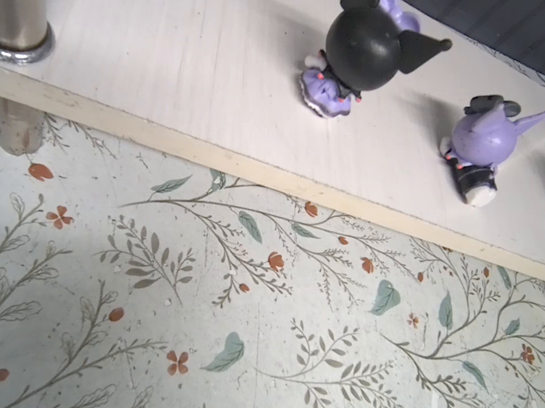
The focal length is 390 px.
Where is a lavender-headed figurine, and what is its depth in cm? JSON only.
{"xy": [480, 144], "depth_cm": 22.7}
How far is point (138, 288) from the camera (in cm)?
20.4
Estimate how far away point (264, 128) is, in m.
0.19
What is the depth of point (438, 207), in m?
0.23
